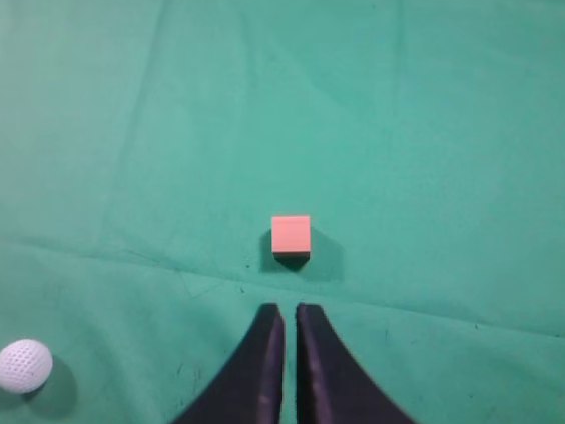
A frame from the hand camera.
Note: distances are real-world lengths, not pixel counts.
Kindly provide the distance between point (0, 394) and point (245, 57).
37.6 centimeters
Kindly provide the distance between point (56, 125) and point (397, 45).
35.0 centimeters
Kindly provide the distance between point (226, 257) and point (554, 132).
32.1 centimeters
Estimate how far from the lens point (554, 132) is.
45.1 centimeters
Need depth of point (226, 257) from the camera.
43.9 centimeters
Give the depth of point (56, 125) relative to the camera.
49.5 centimeters
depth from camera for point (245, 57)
50.3 centimeters
